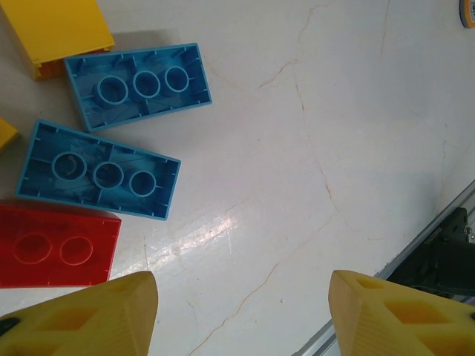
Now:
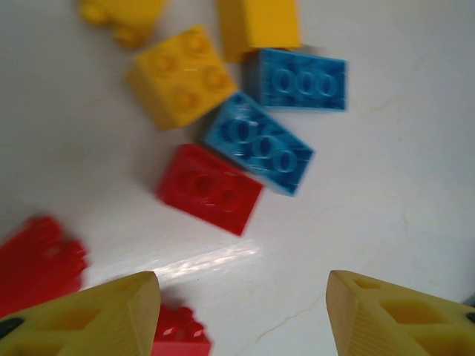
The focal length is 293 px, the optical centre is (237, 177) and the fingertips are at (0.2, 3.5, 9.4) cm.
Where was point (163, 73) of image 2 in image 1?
out of view
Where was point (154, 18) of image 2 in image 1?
out of view
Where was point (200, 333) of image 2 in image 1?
out of view
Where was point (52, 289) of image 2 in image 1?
out of view
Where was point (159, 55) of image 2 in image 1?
out of view
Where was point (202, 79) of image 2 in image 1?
out of view
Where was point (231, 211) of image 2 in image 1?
[85, 261]
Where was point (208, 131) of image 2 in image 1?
[18, 182]
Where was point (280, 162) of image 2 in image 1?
[139, 185]
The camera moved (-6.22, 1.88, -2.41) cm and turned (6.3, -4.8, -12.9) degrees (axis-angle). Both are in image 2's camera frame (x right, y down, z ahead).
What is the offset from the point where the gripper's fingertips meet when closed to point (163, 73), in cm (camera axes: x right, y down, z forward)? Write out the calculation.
Same point in image 1: out of view, so can't triangulate
Depth by eye ≈ 11.3 cm
Right of the camera = (x - centre x) · depth / focal length = (163 - 237) · 11.3 / 293 = -2.9 cm
Down from the camera = (y - centre y) · depth / focal length = (73 - 177) · 11.3 / 293 = -4.0 cm
From the fingertips = (right, down, depth) - fingertips = (-2.9, -4.0, 11.3) - (0.2, 3.5, 9.4) = (-3.1, -7.5, 1.9) cm
Between the fingers? no
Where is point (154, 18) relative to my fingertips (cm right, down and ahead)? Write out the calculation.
Same point in image 1: out of view, so can't triangulate
Depth by eye ≈ 12.6 cm
Right of the camera = (x - centre x) · depth / focal length = (154 - 237) · 12.6 / 293 = -3.6 cm
Down from the camera = (y - centre y) · depth / focal length = (18 - 177) · 12.6 / 293 = -6.8 cm
From the fingertips = (right, down, depth) - fingertips = (-3.6, -6.8, 12.6) - (0.2, 3.5, 9.4) = (-3.8, -10.3, 3.2) cm
Between the fingers? no
